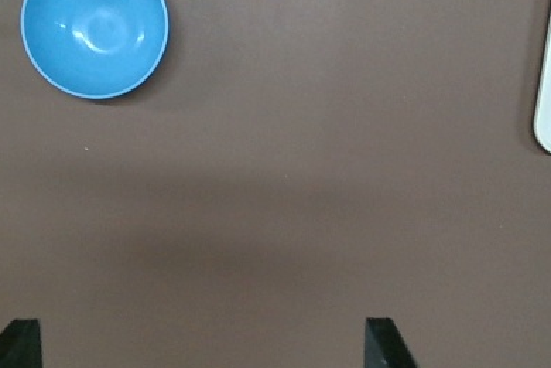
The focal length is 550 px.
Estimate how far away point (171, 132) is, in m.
0.56
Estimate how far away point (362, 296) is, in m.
0.58
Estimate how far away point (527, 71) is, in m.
0.56
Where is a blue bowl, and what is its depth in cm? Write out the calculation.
Location: (95, 16)
Edge pixels: (21, 24), (167, 24)
Size in pixels = 167 - 21 = 146 px
Actual size: about 13.2 cm
Depth = focal length * actual size / size in pixels = 550 * 13.2 / 146 = 49.7 cm
